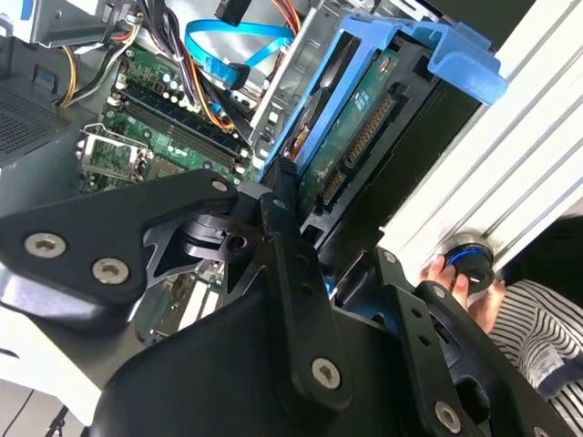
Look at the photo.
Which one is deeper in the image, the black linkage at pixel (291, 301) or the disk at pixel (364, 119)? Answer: disk
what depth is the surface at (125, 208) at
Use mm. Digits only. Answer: 82
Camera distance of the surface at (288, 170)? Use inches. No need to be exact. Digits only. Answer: 6
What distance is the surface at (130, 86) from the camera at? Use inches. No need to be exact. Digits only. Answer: 15
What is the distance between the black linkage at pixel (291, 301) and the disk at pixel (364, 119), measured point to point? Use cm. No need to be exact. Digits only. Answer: 7
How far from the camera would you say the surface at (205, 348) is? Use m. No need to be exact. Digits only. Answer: 0.06
